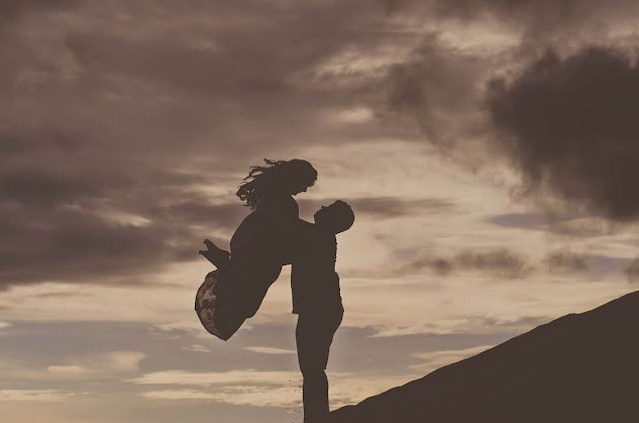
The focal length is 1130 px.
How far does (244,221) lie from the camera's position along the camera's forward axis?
16886 millimetres

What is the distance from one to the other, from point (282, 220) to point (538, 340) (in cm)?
433

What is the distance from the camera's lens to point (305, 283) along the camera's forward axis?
1609 centimetres

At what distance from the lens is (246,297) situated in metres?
17.0

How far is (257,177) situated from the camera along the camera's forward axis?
16.9m

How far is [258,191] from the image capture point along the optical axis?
16821 millimetres

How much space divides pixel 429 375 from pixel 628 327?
2612 mm

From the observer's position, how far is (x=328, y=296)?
52.8 feet

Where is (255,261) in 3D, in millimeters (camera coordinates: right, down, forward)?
(-942, 747, 16722)

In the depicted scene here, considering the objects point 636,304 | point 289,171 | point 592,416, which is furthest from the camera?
point 289,171

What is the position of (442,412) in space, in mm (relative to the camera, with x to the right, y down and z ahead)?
(1382, 2255, 12695)

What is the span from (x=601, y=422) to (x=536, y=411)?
0.76m

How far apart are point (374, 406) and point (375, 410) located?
243mm

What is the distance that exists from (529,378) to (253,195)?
5.64 metres

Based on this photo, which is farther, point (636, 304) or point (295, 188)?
point (295, 188)

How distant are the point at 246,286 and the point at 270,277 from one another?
1.23 ft

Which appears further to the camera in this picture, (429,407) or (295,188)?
(295,188)

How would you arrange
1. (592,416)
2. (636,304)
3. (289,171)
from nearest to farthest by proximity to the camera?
1. (592,416)
2. (636,304)
3. (289,171)

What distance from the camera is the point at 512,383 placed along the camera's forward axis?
12914 mm

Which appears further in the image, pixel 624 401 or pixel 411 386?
pixel 411 386

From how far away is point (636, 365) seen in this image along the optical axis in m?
12.4

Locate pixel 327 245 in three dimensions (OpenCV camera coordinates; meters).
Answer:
(0.12, 0.49, 16.28)

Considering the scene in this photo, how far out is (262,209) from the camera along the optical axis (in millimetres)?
16739
